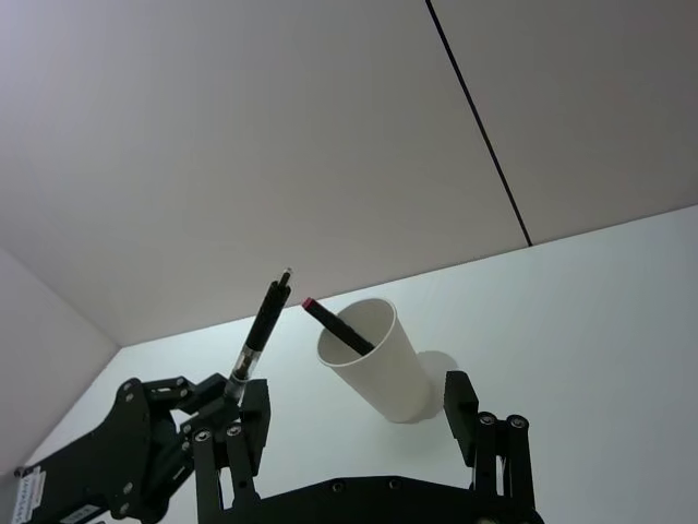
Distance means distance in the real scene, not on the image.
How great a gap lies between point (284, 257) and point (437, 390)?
1.106 ft

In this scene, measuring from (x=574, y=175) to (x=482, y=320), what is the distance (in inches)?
7.55

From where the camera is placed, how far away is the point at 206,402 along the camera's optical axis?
27.1 centimetres

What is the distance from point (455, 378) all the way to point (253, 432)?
0.08 meters

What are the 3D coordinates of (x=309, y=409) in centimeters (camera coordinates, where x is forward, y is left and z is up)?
(54.9, 4.7, -18.9)

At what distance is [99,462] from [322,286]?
1.548ft

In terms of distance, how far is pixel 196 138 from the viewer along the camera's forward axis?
1.907 feet

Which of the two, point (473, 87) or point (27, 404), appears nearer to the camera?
point (473, 87)

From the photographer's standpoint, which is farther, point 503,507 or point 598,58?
point 598,58

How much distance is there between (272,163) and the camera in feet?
1.89

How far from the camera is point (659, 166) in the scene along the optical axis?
443mm

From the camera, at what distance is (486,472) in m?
0.14

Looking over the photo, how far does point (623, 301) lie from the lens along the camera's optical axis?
421mm

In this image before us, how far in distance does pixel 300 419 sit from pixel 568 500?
0.32m

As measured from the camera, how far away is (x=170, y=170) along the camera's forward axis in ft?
2.07

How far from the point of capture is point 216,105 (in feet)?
1.77

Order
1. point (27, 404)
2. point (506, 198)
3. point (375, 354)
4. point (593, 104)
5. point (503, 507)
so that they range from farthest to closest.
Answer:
point (27, 404) → point (506, 198) → point (593, 104) → point (375, 354) → point (503, 507)

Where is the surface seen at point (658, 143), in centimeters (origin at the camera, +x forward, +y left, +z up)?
(42.9, -31.4, 12.0)

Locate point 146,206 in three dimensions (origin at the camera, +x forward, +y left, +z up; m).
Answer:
(0.691, 0.323, 0.090)

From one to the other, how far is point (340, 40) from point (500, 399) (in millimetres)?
398

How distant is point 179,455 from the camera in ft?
0.83

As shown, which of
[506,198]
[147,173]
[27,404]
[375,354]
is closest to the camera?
[375,354]

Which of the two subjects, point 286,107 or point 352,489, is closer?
point 352,489
